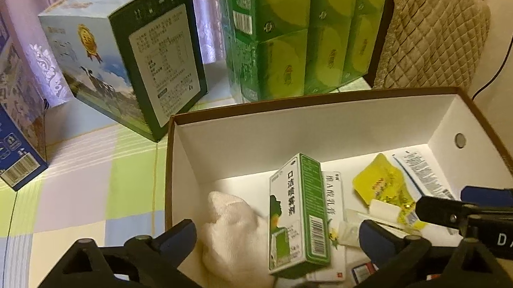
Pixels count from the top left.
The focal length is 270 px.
[INFO] the green carton depth (metres): 0.228
[INFO] the green carton len (metres): 0.119
[INFO] farther object (the white cloth | the white box): white box
